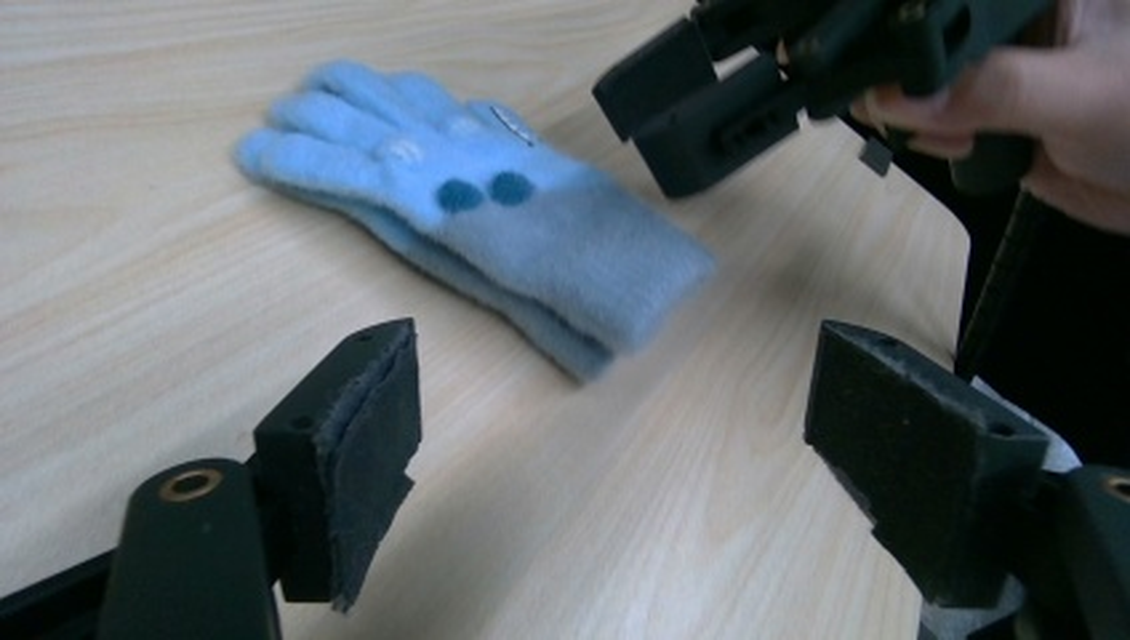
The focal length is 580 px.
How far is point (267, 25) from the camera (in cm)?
20.3
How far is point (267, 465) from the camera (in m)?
0.066
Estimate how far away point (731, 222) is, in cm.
26.4
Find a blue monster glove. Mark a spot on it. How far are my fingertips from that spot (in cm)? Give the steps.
Where the fingertips would meet: at (614, 358), depth ≈ 11.4 cm
Blue monster glove: at (507, 220), depth ≈ 16.3 cm
Ahead = object depth − fingertip depth = 16.3 − 11.4 = 4.9 cm
Right of the fingertips ≈ -2.6 cm
Down from the fingertips ≈ -3.6 cm
Straight-line distance = √(ahead² + right² + down²) = √(4.9² + (-2.6)² + (-3.6)²) = 6.6 cm
